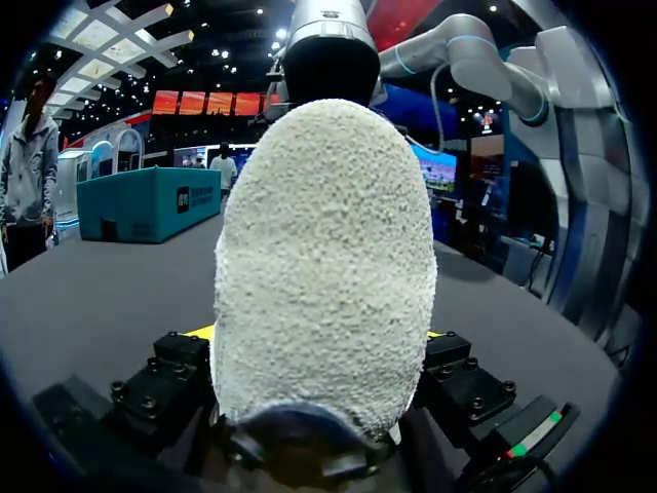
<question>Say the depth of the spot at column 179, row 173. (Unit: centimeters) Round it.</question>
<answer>roughly 36cm</answer>
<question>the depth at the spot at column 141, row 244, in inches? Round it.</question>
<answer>roughly 12in</answer>
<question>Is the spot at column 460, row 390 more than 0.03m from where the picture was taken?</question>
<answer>yes</answer>
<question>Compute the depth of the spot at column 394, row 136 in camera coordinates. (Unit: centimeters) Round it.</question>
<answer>roughly 6cm</answer>
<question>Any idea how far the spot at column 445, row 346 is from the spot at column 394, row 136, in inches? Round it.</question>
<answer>roughly 3in</answer>
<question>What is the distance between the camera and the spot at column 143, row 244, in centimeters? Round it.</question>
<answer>roughly 31cm</answer>
